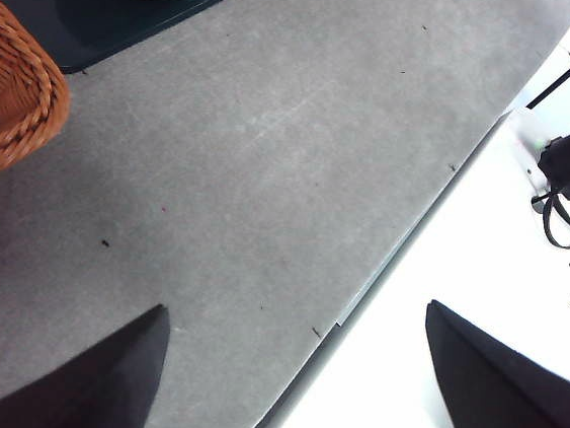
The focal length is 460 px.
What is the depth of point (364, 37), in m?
0.451
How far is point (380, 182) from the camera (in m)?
0.406
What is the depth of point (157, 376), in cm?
11.4
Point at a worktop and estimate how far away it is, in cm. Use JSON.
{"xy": [271, 163], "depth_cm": 36.4}
